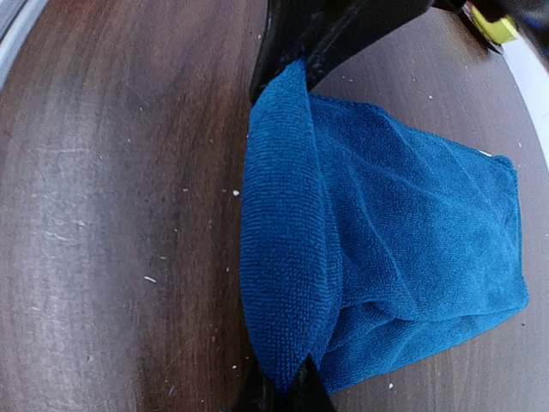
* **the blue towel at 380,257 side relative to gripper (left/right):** Right
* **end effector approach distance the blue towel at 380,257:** 44 millimeters
